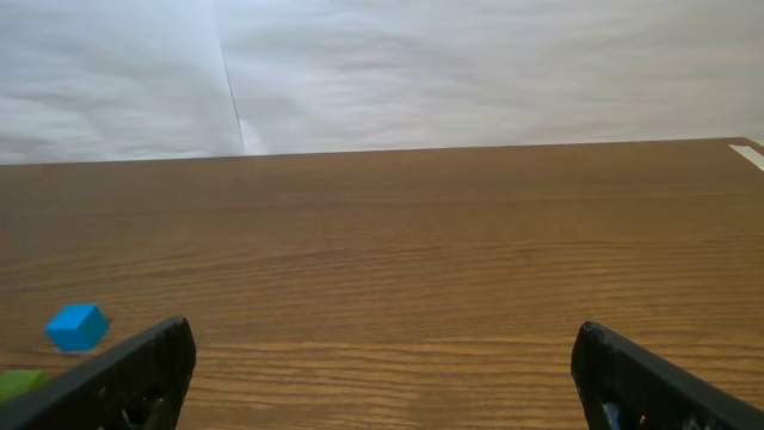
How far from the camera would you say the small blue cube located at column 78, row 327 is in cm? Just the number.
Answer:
30.7
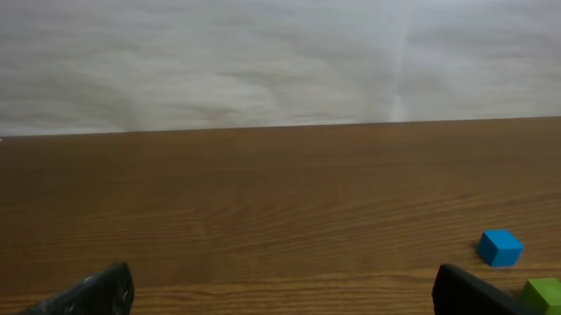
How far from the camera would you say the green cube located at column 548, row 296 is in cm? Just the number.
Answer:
25.7
